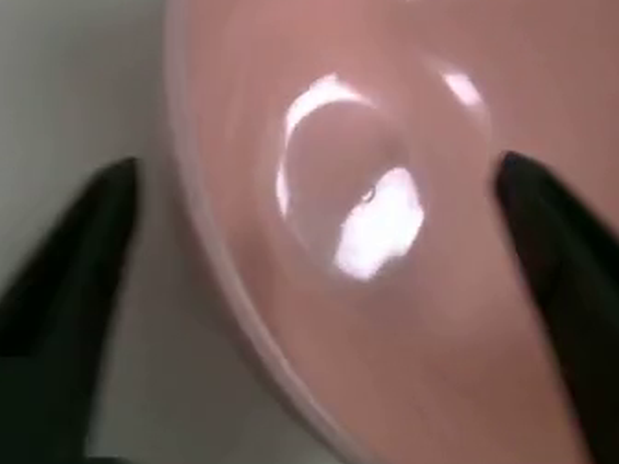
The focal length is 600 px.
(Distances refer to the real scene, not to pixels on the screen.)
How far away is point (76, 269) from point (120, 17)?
105 millimetres

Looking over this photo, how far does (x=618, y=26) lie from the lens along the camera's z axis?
0.529 feet

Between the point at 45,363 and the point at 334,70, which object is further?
the point at 334,70

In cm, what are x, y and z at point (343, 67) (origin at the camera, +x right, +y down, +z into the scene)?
(1.0, -4.8, 17.4)

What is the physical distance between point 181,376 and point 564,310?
0.317ft

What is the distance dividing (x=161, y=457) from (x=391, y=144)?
10.8cm

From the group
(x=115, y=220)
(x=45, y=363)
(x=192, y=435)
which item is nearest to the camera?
(x=45, y=363)

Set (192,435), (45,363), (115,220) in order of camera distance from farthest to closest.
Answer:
(192,435) → (115,220) → (45,363)

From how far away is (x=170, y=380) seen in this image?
15.5 cm

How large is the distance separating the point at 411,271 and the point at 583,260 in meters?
0.08

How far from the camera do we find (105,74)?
16.4 centimetres

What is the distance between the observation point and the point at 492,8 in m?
0.17

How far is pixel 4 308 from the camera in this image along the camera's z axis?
8.4 cm

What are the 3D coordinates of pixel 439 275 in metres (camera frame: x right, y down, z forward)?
(0.038, 0.013, 0.180)

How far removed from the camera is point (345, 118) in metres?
0.18

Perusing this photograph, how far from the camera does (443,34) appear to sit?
0.581 ft

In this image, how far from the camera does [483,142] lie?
0.606 feet

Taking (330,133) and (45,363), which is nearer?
(45,363)

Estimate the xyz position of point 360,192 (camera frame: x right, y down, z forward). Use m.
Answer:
(0.014, -0.012, 0.177)

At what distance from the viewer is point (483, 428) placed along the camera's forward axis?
0.14 m

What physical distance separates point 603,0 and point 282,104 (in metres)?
0.09
